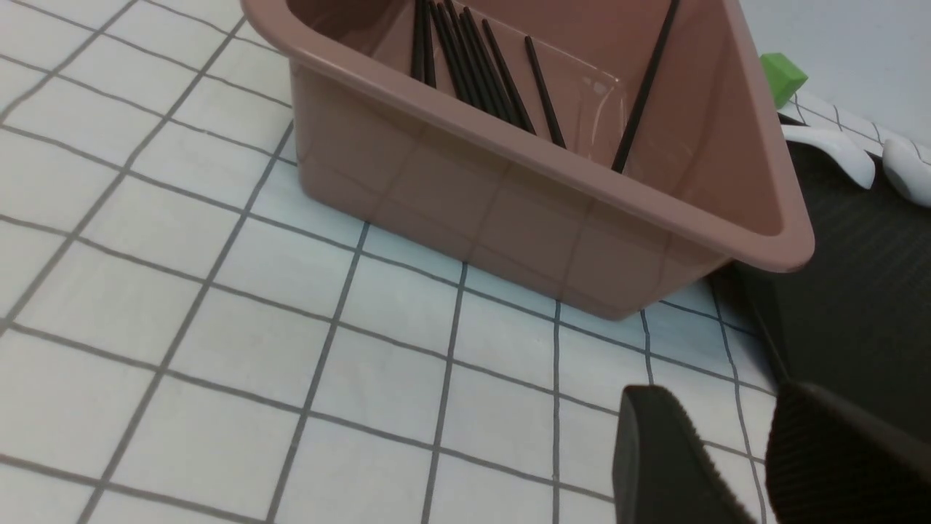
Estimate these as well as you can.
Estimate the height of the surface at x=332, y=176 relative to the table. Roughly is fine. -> It's 0.02m up.
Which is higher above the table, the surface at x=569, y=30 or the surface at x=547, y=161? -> It's the surface at x=547, y=161.
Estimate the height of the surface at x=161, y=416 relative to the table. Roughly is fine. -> Its height is 0.00m.
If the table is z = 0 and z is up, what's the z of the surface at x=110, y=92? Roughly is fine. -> Its height is 0.00m.
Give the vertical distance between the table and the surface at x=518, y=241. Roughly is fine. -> Its height is 0.03m.
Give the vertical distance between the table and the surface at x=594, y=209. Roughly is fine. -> It's 0.07m up.
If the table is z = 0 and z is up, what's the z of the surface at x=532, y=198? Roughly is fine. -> It's 0.06m up.
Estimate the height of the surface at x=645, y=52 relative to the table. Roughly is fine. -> Its height is 0.03m.
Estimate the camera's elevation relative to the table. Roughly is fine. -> It's 0.20m up.
